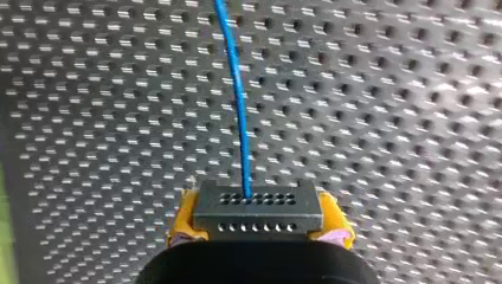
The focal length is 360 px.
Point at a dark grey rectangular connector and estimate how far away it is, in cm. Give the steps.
Location: (280, 215)
Edges: (194, 210), (321, 210)
Size in the image = 321 - 194 = 127 px
True size ≈ 4.0 cm
Depth = focal length × true size / size in the image = 360 × 4.0 / 127 = 11.3 cm
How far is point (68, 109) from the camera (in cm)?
30.1
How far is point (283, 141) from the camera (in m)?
0.278
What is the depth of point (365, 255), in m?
0.309
